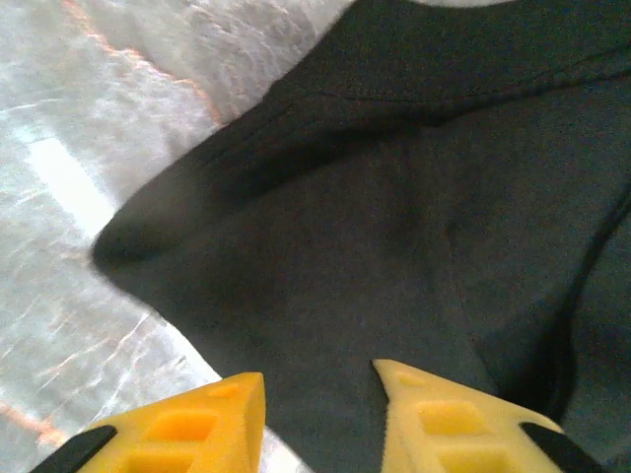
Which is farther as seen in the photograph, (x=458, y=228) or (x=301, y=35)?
(x=458, y=228)

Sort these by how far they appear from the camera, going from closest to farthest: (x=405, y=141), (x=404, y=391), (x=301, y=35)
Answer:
(x=404, y=391) < (x=301, y=35) < (x=405, y=141)

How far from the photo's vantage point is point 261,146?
108mm

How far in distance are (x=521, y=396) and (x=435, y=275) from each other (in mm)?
69

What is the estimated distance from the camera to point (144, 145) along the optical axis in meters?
0.10

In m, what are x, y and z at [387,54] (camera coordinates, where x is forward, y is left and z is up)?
(0.102, -0.020, 0.048)

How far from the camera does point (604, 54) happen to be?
0.369 ft

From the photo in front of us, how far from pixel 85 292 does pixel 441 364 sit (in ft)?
0.42

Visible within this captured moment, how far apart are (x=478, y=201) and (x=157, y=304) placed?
4.36 inches

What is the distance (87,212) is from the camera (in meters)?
0.11

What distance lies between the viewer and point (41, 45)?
0.299ft

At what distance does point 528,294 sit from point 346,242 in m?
0.07

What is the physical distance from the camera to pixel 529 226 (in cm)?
13.3

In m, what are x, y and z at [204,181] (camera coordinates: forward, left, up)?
(0.110, 0.030, 0.016)

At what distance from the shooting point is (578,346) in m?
0.14

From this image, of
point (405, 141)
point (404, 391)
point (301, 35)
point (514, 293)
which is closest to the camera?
point (404, 391)

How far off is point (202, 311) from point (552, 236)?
0.412 feet

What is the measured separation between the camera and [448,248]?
0.438 feet

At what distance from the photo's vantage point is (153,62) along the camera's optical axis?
0.314 ft

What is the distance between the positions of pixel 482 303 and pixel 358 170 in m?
0.07

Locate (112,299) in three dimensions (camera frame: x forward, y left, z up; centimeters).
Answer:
(12.1, 6.2, -1.9)

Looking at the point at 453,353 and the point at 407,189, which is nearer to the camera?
the point at 407,189

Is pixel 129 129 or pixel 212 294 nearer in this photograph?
pixel 129 129
